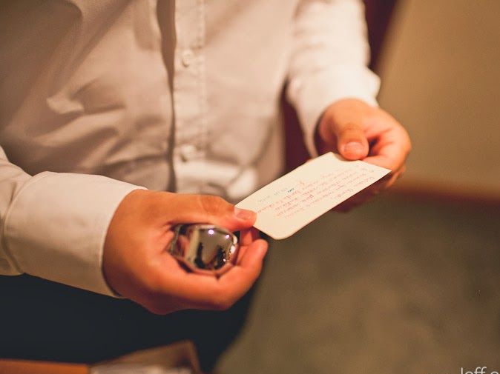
Input: the silver metal object at <204, 248> how wide
Report lengths in inches. Return JSON.
Output: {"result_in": 1.5}
Input: How far is the handwritten note card at <308, 192> from me, looking through this camera, in inches? Return JSON.
Output: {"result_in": 13.8}
